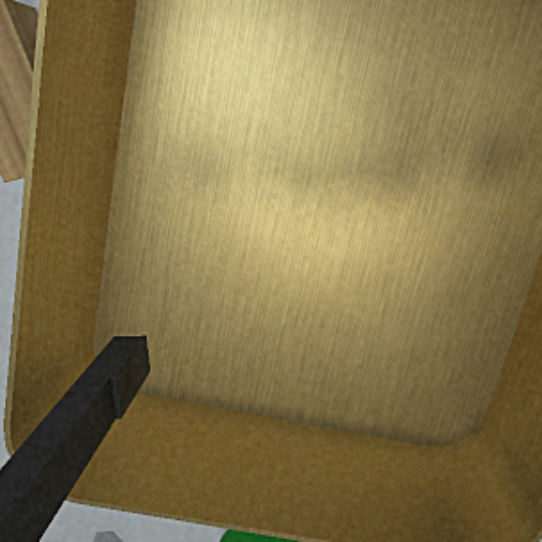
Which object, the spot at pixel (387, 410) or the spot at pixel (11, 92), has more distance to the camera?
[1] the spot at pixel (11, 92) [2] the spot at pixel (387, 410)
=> [2]
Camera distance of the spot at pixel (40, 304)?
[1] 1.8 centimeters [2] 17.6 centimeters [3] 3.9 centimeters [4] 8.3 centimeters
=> [2]
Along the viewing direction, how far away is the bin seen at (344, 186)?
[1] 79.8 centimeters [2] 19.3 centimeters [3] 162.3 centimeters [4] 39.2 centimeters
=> [2]
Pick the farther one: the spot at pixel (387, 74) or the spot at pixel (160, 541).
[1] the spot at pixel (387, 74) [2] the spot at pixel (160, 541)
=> [2]
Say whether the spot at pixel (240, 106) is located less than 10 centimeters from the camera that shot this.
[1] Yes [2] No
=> [2]
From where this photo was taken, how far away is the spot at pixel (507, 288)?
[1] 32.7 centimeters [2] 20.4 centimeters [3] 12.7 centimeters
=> [2]
